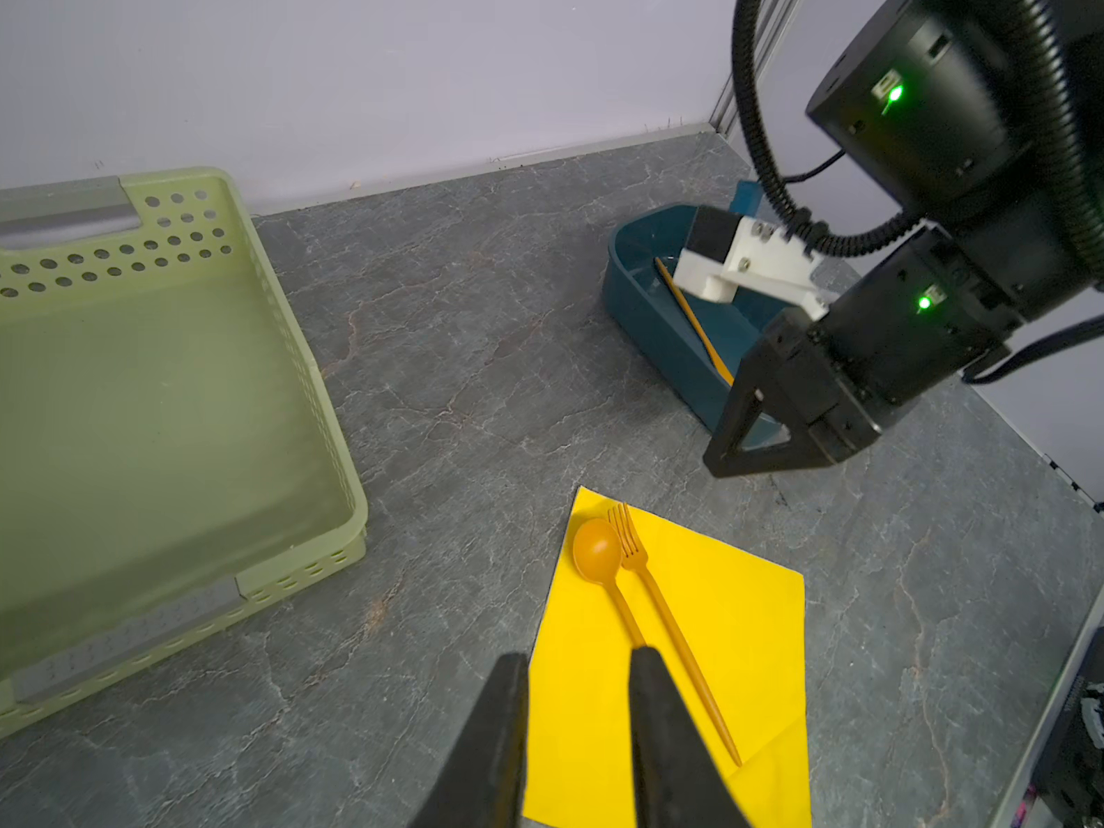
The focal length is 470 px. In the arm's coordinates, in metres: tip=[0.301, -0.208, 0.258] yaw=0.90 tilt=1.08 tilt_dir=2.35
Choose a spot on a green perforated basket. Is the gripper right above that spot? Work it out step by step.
Green perforated basket: at (127, 489)
Spot straight below the gripper: (476, 734)
Error right in the picture ≈ -0.238 m
Error up in the picture ≈ 0.126 m
Picture right, in the arm's axes = (cos(yaw), sin(yaw)) = (cos(0.90), sin(0.90)) = (0.622, 0.783)
Picture up, in the arm's axes = (-sin(yaw), cos(yaw)) = (-0.783, 0.622)
Move = error right × picture right + error up × picture up = -0.238 × (0.622, 0.783) + 0.126 × (-0.783, 0.622) = (-0.247, -0.108) m
Target = tip + move = (0.301, -0.208) + (-0.247, -0.108) = (0.054, -0.316) m
Distance to move = √((-0.247)² + (-0.108)²) = 0.270 m
Lined up (within 0.02 m)? 0.270 ≥ 0.02, so no
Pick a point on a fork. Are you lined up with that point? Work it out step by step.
Fork: at (619, 515)
Spot straight below the gripper: (476, 734)
Error right in the picture ≈ 0.098 m
Error up in the picture ≈ 0.136 m
Picture right, in the arm's axes = (cos(yaw), sin(yaw)) = (cos(0.90), sin(0.90)) = (0.622, 0.783)
Picture up, in the arm's axes = (-sin(yaw), cos(yaw)) = (-0.783, 0.622)
Move = error right × picture right + error up × picture up = 0.098 × (0.622, 0.783) + 0.136 × (-0.783, 0.622) = (-0.046, 0.161) m
Target = tip + move = (0.301, -0.208) + (-0.046, 0.161) = (0.255, -0.047) m
Distance to move = √((-0.046)² + 0.161²) = 0.167 m
Lined up (within 0.02 m)? 0.167 ≥ 0.02, so no
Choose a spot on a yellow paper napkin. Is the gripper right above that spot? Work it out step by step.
Yellow paper napkin: at (736, 599)
Spot straight below the gripper: (476, 734)
Error right in the picture ≈ 0.194 m
Error up in the picture ≈ 0.084 m
Picture right, in the arm's axes = (cos(yaw), sin(yaw)) = (cos(0.90), sin(0.90)) = (0.622, 0.783)
Picture up, in the arm's axes = (-sin(yaw), cos(yaw)) = (-0.783, 0.622)
Move = error right × picture right + error up × picture up = 0.194 × (0.622, 0.783) + 0.084 × (-0.783, 0.622) = (0.055, 0.204) m
Target = tip + move = (0.301, -0.208) + (0.055, 0.204) = (0.356, -0.004) m
Distance to move = √(0.055² + 0.204²) = 0.211 m
Lined up (within 0.02 m)? 0.211 ≥ 0.02, so no
